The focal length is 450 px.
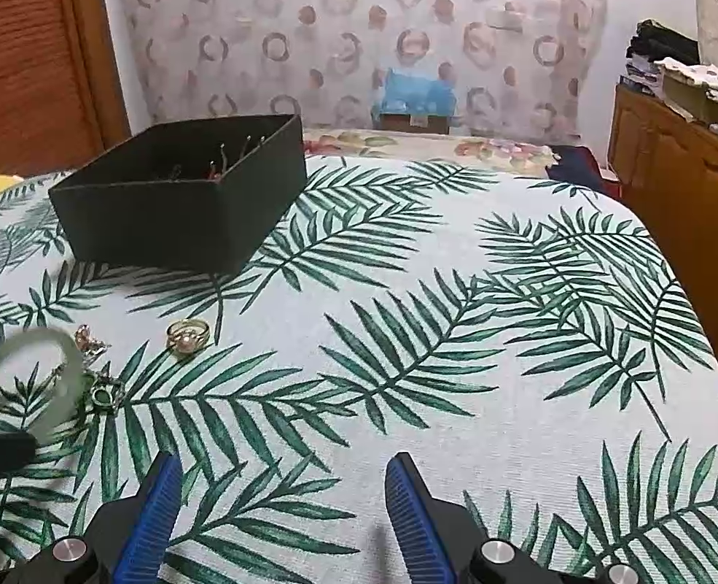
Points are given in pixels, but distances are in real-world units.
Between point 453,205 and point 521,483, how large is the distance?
0.686ft

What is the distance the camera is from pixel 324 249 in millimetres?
258

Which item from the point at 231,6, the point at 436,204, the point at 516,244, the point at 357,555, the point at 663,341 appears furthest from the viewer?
the point at 231,6

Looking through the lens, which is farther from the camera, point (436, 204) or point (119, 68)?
point (119, 68)

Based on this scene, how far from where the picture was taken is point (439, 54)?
187.2 cm

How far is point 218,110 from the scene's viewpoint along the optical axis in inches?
83.49

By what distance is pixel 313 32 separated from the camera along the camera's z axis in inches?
73.30

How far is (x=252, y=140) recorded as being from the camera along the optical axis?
31.3 cm

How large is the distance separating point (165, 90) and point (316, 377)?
240.3 cm

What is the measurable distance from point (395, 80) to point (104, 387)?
2.094m

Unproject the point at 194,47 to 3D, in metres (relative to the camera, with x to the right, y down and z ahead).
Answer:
(-0.762, -1.269, 1.924)

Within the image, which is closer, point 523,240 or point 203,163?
point 523,240

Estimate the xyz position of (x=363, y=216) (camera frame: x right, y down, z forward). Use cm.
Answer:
(0.4, -4.9, 28.9)

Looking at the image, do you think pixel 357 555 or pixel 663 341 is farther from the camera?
pixel 663 341

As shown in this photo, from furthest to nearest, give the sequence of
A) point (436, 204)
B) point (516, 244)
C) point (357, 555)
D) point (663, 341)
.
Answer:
point (436, 204)
point (516, 244)
point (663, 341)
point (357, 555)

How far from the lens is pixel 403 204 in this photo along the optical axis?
0.308 m

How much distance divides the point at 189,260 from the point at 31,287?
0.119 meters

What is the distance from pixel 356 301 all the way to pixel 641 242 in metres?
0.221

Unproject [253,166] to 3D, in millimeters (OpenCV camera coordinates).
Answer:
(-56, -70, 238)

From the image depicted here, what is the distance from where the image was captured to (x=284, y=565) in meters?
0.114

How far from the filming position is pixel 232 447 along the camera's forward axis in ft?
0.489

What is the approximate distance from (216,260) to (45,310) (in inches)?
4.32

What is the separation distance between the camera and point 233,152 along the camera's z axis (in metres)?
0.320
